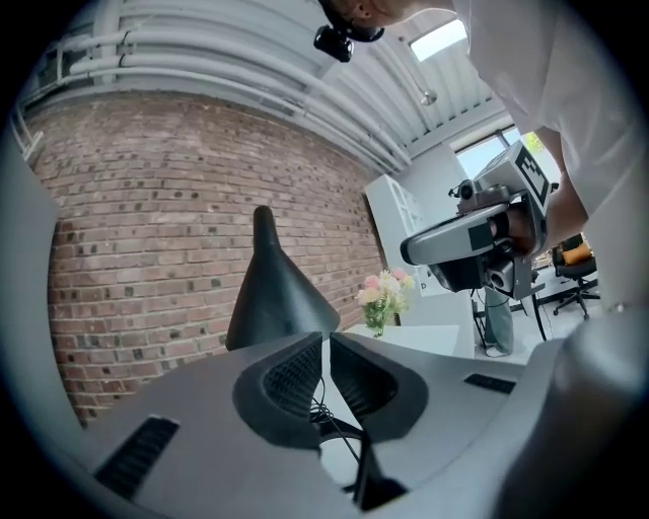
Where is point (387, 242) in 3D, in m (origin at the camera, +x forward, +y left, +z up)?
(1.333, -0.586, 0.128)

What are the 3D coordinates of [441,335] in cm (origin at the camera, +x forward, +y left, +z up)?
(55.6, -54.2, -36.1)

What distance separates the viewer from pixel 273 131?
97.6cm

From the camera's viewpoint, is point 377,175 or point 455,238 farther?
point 377,175

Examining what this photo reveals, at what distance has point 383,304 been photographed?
0.366m

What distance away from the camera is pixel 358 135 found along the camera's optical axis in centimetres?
142.0

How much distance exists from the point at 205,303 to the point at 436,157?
10.438 ft

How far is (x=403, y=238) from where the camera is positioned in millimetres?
1226

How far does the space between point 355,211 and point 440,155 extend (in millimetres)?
2013

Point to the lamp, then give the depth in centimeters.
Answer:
[272, 294], 16.1 centimeters

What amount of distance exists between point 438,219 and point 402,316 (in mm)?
1600

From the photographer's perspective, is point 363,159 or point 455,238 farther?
point 363,159

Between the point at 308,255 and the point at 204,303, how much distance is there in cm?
58.2

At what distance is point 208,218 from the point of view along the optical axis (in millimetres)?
583

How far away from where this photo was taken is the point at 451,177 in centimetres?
175.5

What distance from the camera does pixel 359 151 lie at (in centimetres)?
173.9

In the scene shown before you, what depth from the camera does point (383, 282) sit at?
35.1 centimetres

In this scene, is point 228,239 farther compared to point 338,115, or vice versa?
point 338,115
